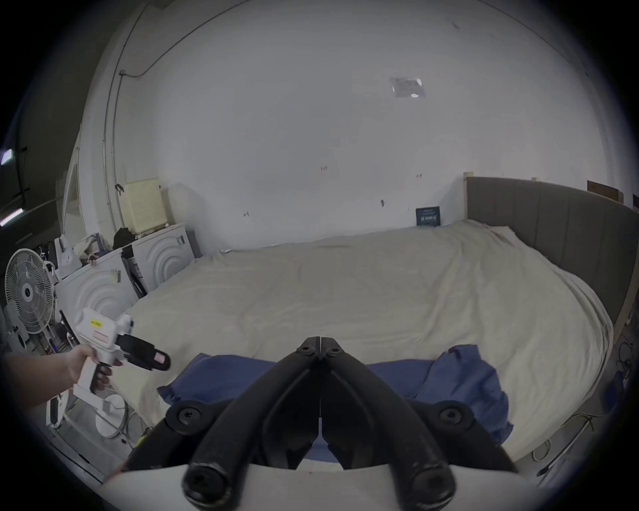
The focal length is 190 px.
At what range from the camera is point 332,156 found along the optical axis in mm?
1102

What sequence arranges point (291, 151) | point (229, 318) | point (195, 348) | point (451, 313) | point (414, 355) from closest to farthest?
1. point (414, 355)
2. point (451, 313)
3. point (195, 348)
4. point (229, 318)
5. point (291, 151)

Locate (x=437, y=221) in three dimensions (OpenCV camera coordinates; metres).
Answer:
(0.807, -0.232, 1.114)

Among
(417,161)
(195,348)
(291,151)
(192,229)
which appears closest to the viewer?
(195,348)

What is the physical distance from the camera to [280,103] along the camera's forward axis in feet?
3.311

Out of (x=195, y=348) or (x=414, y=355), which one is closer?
(x=414, y=355)

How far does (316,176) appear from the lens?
1.165 metres

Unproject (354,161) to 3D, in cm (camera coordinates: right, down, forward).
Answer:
(22.3, -59.5, 109.1)

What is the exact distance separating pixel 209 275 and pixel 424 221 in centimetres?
136.1

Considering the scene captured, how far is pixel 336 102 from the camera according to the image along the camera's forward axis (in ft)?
3.153

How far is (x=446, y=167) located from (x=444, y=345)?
1.174 m

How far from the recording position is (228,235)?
4.721 ft

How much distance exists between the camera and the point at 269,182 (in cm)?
122.9

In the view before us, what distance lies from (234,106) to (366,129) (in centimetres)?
100.5

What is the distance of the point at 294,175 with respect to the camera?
1.185m

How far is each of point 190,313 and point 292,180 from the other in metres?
0.999

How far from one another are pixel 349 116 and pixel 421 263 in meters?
1.003

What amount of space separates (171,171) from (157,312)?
1456 millimetres

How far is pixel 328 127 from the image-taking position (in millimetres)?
1034

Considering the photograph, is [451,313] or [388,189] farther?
[388,189]

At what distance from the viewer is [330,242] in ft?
3.534

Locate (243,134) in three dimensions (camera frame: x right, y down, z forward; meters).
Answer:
(-0.552, -0.887, 1.124)

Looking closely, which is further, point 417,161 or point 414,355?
point 417,161
